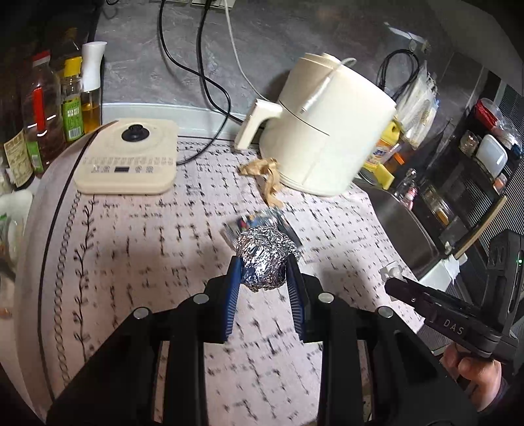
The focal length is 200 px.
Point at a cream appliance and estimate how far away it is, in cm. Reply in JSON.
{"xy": [328, 117], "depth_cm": 29.0}
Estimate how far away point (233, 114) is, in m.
0.466
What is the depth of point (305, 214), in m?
0.367
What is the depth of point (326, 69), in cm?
24.9
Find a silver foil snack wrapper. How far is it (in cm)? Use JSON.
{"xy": [262, 247], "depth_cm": 12.7}
